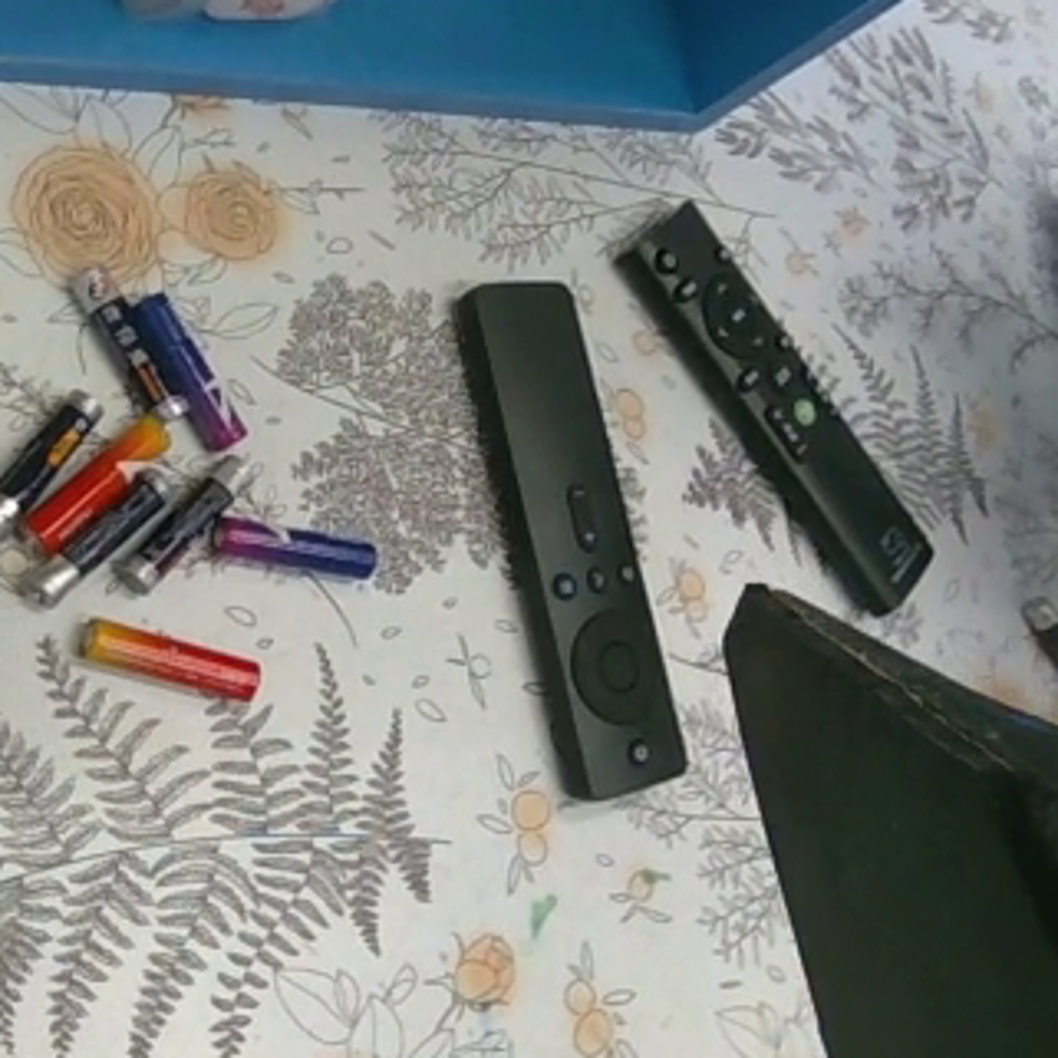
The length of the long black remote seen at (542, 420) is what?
~0.147 meters
